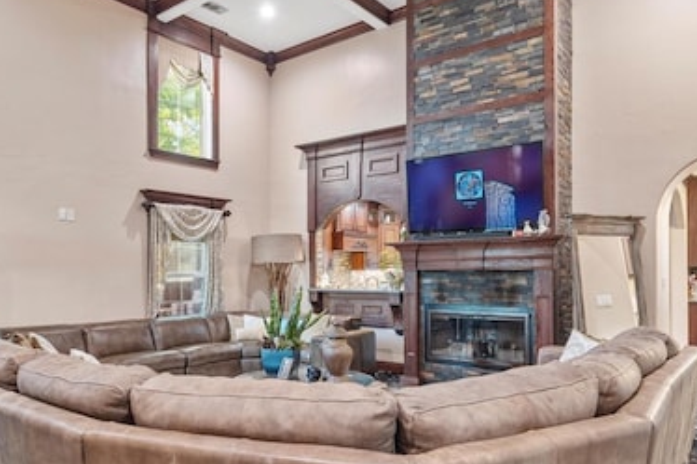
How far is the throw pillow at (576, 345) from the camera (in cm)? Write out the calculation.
Endpoints: (577, 330), (561, 362)
Actual span ≈ 19.8 cm
Apparent span = √((577 - 561)² + (362 - 330)²) = 36 px
Focal length ≈ 560 px
Distance = focal length · actual span / apparent span = 560 · 19.8 / 36 = 308.0 cm
